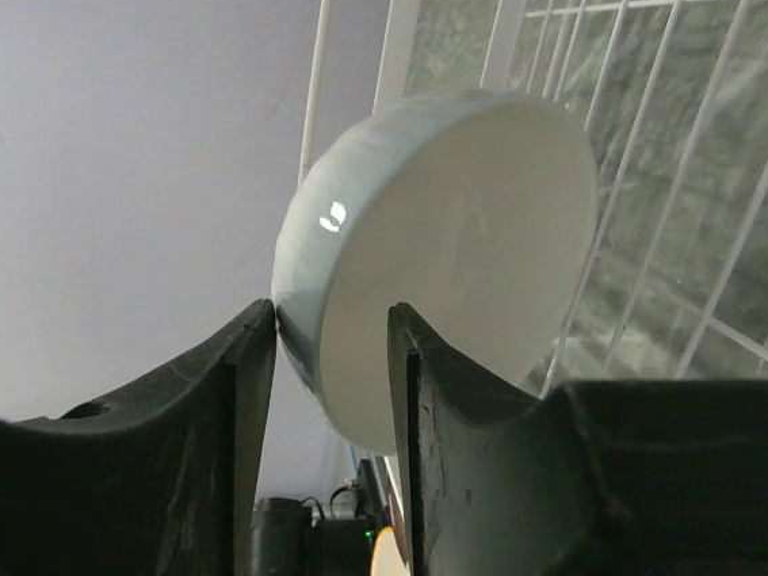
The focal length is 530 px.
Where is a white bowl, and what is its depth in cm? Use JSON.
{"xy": [451, 206], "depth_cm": 15.4}
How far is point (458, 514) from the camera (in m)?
0.060
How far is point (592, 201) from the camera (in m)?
0.169
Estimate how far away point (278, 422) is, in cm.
82.6
